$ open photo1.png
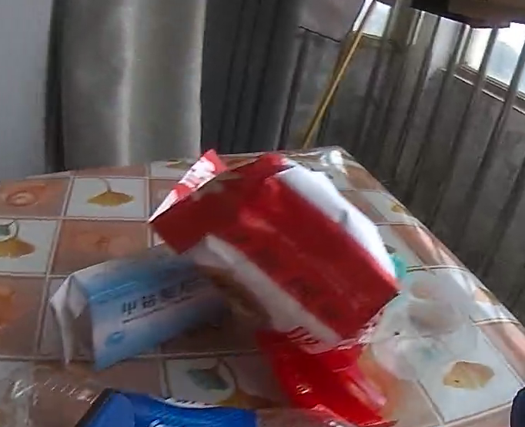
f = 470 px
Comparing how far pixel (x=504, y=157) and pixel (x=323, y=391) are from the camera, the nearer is pixel (x=323, y=391).
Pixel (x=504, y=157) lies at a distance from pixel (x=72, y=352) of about 51.1 in.
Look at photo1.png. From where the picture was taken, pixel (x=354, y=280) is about 10.6 in away.
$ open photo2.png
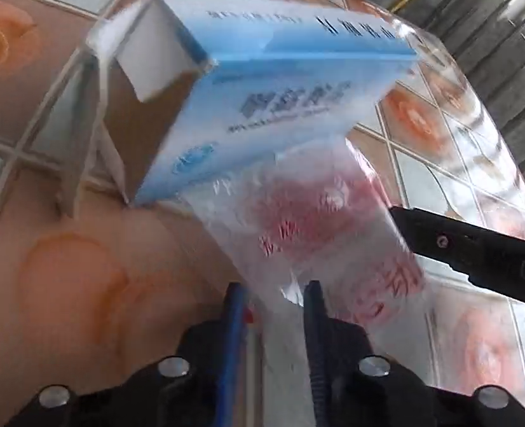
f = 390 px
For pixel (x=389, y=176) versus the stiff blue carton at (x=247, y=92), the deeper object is pixel (x=389, y=176).
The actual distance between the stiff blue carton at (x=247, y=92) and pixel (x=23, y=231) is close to 3.1 in.
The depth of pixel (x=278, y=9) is 4.4 in.
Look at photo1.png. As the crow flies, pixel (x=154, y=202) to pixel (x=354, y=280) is 12.7 in.
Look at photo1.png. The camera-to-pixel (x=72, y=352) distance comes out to 12.0 in.
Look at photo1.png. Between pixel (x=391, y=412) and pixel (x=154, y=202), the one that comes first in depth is pixel (x=391, y=412).
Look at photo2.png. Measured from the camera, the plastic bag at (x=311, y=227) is 5.9 in away.
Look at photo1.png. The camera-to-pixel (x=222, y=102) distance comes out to 43.0 in.
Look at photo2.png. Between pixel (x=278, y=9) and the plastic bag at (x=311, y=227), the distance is 3.2 in.
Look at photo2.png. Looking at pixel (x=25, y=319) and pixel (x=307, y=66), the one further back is pixel (x=307, y=66).
